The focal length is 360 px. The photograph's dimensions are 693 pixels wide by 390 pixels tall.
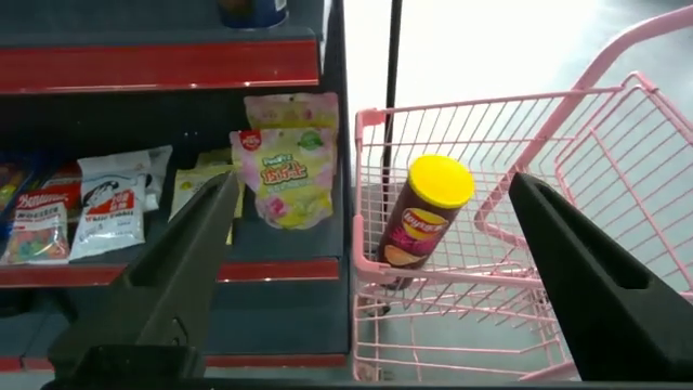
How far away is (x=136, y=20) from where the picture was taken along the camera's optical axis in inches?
13.76

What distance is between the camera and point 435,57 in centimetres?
195.4

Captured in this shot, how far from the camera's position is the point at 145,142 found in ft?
2.625

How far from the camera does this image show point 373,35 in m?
1.977

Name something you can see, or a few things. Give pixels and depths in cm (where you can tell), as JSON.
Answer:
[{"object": "pink cart", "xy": [362, 184]}, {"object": "maroon can", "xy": [426, 218], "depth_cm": 36.8}]

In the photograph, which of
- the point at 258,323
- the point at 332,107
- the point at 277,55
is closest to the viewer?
the point at 277,55

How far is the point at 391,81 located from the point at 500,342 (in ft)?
2.680

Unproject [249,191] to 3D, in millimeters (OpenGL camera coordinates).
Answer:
(-201, 7, -746)

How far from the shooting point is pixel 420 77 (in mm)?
1858

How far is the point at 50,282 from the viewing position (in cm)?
67.1

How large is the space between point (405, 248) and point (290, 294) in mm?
670

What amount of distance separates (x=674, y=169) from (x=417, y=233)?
1.718 m

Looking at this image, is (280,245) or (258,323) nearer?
(280,245)

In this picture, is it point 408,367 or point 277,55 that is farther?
point 408,367

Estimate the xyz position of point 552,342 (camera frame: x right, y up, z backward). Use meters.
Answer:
(0.592, -0.423, -1.006)

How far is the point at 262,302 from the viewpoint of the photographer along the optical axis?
99.9 cm

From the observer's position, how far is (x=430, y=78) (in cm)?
185.2

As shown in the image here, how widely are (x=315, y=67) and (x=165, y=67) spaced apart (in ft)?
0.473
